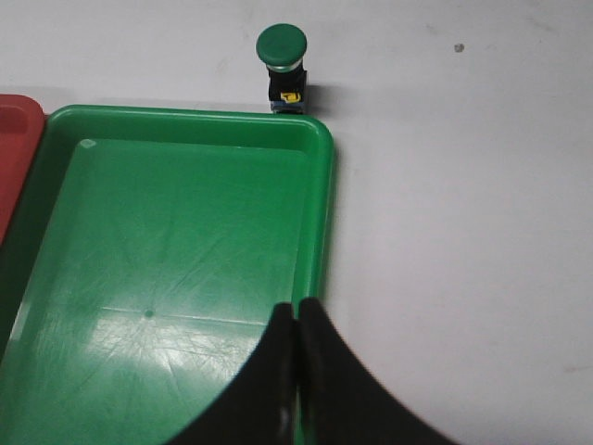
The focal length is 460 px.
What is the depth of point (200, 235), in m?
0.371
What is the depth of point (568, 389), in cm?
30.4
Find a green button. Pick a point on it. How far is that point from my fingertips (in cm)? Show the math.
Where the fingertips would meet: at (305, 337), depth ~ 11.7 cm
Green button: at (281, 46), depth ~ 34.0 cm
Forward = object depth - fingertip depth = 34.0 - 11.7 = 22.3 cm
Right of the fingertips ~ -1.2 cm
Down from the fingertips ~ -15.4 cm
Distance = sqrt(forward**2 + right**2 + down**2) = sqrt(22.3**2 + (-1.2)**2 + (-15.4)**2) = 27.1 cm
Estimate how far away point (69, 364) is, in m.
0.338
